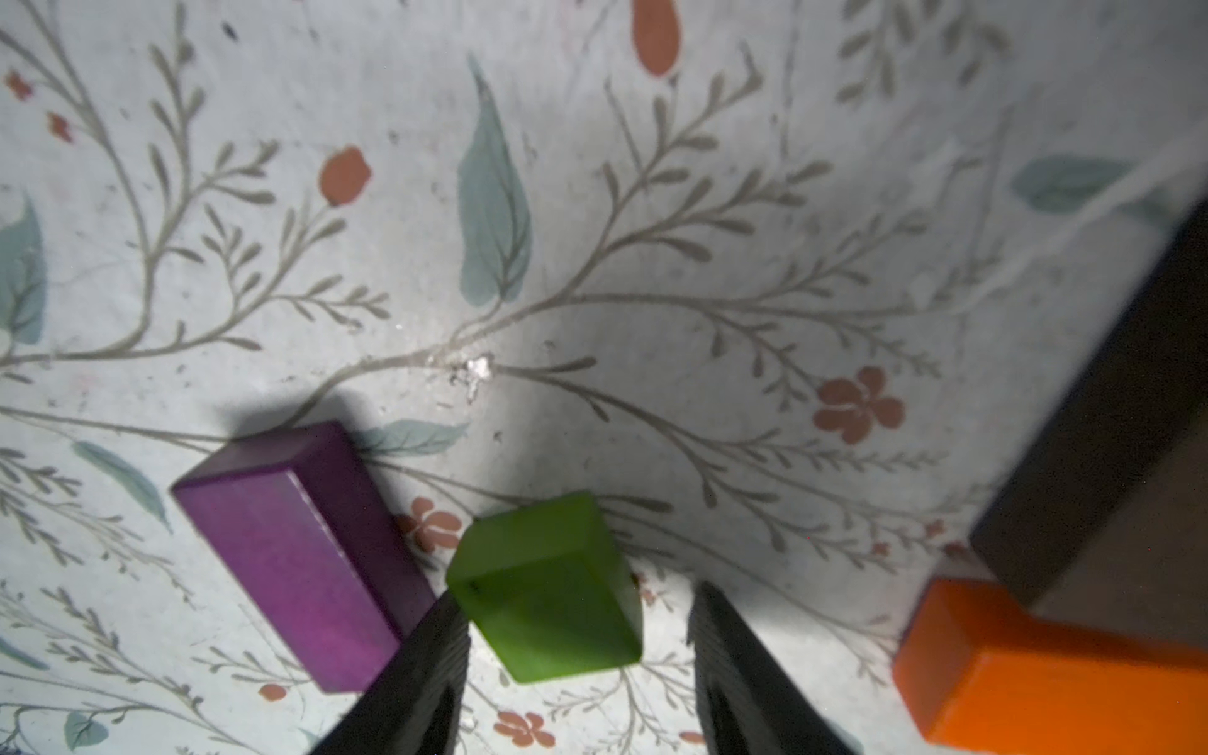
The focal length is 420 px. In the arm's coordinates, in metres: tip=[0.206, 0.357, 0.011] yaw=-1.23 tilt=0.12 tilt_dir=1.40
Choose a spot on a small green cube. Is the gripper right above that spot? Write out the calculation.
Small green cube: pixel (547, 585)
Spot straight below the gripper: (589, 612)
Gap right in the picture ~ -0.007 m
Gap up in the picture ~ 0.018 m
Picture right, in the arm's axes = (cos(yaw), sin(yaw)) = (cos(-1.23), sin(-1.23)) = (0.334, -0.942)
Picture up, in the arm's axes = (-sin(yaw), cos(yaw)) = (0.942, 0.334)
Move = gap right * picture right + gap up * picture up = -0.007 * (0.334, -0.942) + 0.018 * (0.942, 0.334) = (0.015, 0.013) m
Goal = tip + move = (0.206, 0.357) + (0.015, 0.013) = (0.221, 0.370) m
Length of the move = sqrt(0.015**2 + 0.013**2) = 0.01985 m
Lined up (within 0.02 m)? 0.01985 < 0.02, so yes
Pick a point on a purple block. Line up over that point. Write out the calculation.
Purple block: pixel (296, 555)
Spot straight below the gripper: (589, 612)
Gap right in the picture ~ -0.055 m
Gap up in the picture ~ 0.022 m
Picture right, in the arm's axes = (cos(yaw), sin(yaw)) = (cos(-1.23), sin(-1.23)) = (0.334, -0.942)
Picture up, in the arm's axes = (-sin(yaw), cos(yaw)) = (0.942, 0.334)
Move = gap right * picture right + gap up * picture up = -0.055 * (0.334, -0.942) + 0.022 * (0.942, 0.334) = (0.002, 0.059) m
Goal = tip + move = (0.206, 0.357) + (0.002, 0.059) = (0.208, 0.416) m
Length of the move = sqrt(0.002**2 + 0.059**2) = 0.059 m
Lined up before moving (within 0.02 m)? 0.059 >= 0.02, so no
